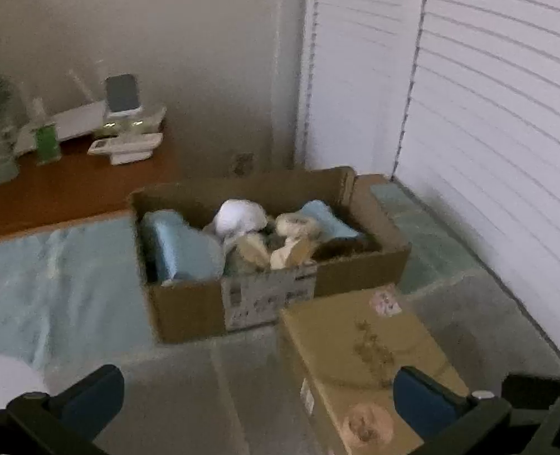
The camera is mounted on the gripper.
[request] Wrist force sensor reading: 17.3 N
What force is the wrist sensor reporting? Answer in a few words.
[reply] 17.3 N
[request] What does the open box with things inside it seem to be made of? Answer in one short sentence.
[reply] It seems to be made of brown cardboard.
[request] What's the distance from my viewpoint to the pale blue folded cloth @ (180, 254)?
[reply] Approx. 0.307 meters
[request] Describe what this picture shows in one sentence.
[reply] An open cardboard box filled with soft-looking items sits behind a closed brown box, with a wooden surface holding small objects at the back left and white slatted panels on the right.
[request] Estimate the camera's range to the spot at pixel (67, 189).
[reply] Approx. 0.620 meters
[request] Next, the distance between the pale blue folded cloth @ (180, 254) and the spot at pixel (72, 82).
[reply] Approx. 0.728 meters
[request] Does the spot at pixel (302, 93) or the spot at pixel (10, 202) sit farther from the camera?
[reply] The spot at pixel (302, 93)
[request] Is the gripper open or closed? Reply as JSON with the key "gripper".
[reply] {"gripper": "open"}
